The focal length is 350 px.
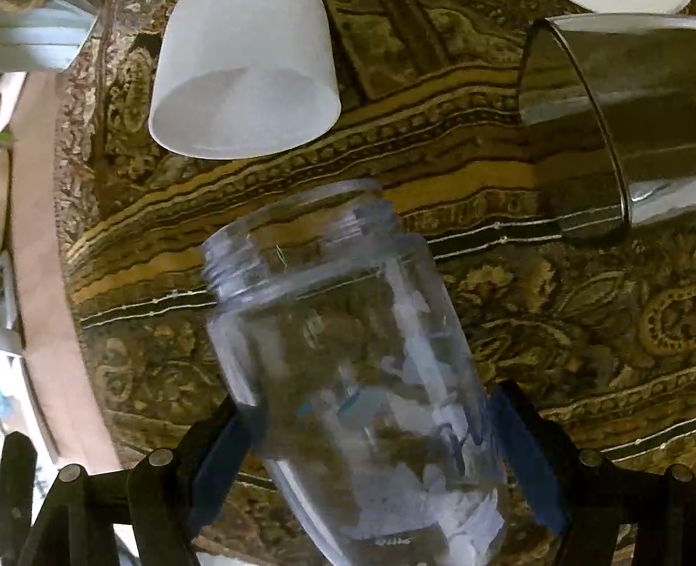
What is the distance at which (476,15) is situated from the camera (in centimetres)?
10.7

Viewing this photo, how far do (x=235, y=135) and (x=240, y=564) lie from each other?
0.925 feet

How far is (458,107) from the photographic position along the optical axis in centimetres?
11.6

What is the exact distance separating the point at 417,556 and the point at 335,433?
49 millimetres

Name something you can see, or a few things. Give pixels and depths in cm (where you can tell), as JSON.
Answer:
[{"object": "smoky glass tumbler", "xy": [673, 121]}, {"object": "clear glass jar", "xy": [363, 373]}, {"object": "patterned cloth", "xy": [627, 310], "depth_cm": 10.1}, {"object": "frosted white cup", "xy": [247, 64], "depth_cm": 8.1}]

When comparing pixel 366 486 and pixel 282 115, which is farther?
pixel 282 115

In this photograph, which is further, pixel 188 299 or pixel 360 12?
pixel 188 299

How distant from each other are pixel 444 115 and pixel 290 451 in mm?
123

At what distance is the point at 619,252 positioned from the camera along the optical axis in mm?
101

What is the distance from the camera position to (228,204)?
0.513ft

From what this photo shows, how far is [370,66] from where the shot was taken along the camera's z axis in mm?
126

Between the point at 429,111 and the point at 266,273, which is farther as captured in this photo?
the point at 429,111

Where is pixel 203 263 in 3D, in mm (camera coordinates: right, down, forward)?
(-72, -10, 165)

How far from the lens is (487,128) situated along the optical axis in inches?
4.46

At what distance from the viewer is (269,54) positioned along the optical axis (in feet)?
0.271

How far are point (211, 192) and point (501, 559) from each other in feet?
0.777

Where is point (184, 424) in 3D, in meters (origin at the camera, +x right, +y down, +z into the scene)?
(-0.102, 0.085, 0.187)

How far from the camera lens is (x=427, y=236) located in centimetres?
12.6
